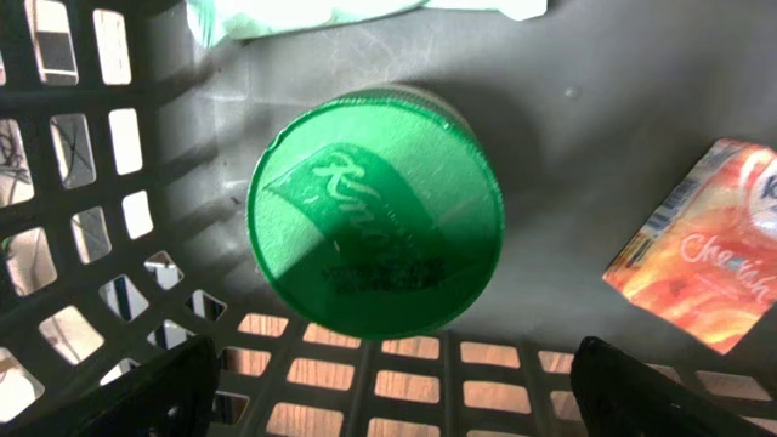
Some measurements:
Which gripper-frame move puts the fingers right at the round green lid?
0.1 inches to the left, 1.2 inches up, 0.6 inches forward

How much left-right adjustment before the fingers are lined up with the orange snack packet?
4.8 inches to the right

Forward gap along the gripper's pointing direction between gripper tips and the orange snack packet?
approximately 2.4 inches

